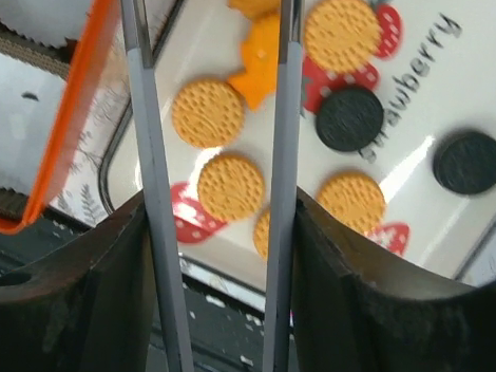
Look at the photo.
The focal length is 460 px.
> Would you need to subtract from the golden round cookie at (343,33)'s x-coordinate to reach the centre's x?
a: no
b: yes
b
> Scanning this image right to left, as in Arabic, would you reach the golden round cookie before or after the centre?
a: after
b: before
b
